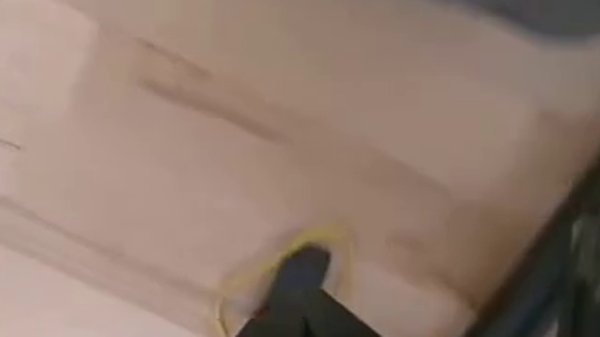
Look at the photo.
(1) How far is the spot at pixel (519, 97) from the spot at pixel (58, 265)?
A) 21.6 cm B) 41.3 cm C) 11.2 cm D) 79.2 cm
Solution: A
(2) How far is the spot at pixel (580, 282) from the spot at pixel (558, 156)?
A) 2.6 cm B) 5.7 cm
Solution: B
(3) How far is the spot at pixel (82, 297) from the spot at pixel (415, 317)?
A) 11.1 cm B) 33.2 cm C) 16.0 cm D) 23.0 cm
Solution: C
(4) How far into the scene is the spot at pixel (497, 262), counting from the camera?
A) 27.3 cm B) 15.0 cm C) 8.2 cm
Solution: A
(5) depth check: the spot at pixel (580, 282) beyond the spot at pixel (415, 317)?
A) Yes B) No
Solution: B
